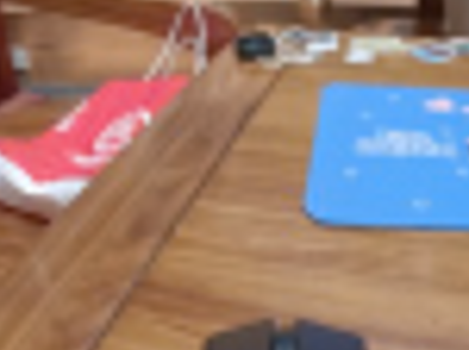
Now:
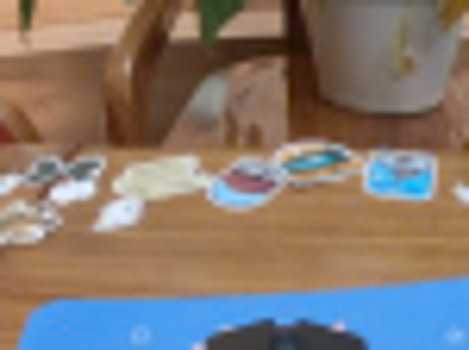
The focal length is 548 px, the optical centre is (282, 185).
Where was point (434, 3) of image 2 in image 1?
out of view
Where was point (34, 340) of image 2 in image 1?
[329, 97]
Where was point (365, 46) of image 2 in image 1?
out of view
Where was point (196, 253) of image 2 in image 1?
[414, 74]
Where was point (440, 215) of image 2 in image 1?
out of view
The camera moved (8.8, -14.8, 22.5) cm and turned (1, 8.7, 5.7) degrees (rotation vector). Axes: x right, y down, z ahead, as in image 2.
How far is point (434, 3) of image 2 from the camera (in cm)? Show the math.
In image 1: out of view, so can't triangulate
Estimated depth ≈ 69.1 cm
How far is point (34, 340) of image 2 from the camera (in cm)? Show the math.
In image 1: (329, 97)
Lens distortion: too large to triangulate
Estimated depth ≈ 25.2 cm
